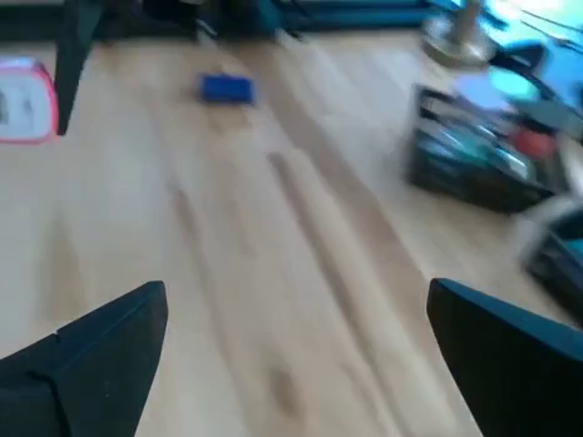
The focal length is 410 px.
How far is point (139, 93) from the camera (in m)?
0.439
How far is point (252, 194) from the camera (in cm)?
37.8
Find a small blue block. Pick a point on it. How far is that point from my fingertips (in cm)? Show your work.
Where the fingertips would meet: pixel (307, 292), depth ≈ 10.9 cm
Small blue block: pixel (222, 88), depth ≈ 44.2 cm
Ahead = object depth − fingertip depth = 44.2 − 10.9 = 33.3 cm
Right of the fingertips ≈ -6.1 cm
Down from the fingertips ≈ -16.7 cm
Distance = √(ahead² + right² + down²) = √(33.3² + (-6.1)² + (-16.7)²) = 37.7 cm
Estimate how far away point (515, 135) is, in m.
0.367
